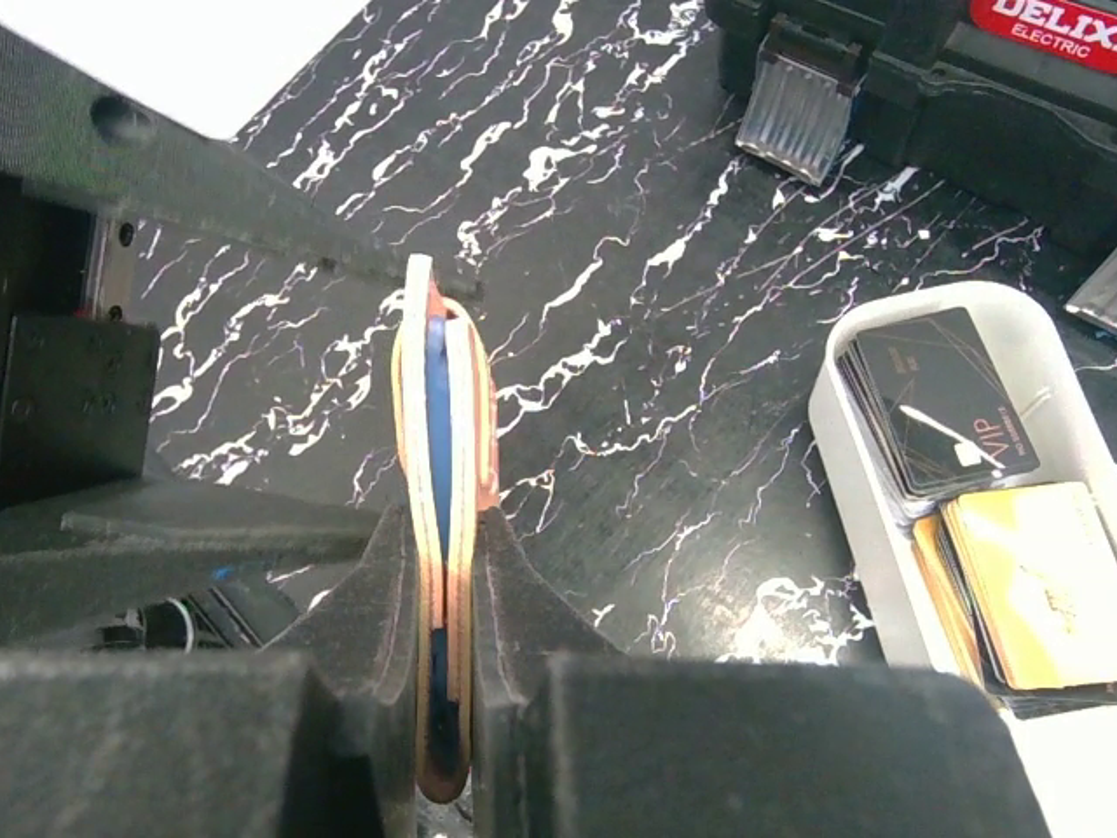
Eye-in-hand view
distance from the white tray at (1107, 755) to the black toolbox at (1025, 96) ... 32.0 cm.
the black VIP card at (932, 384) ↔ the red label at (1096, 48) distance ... 16.5 cm.
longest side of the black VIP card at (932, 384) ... 8.7 cm.
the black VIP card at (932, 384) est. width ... 5.9 cm.
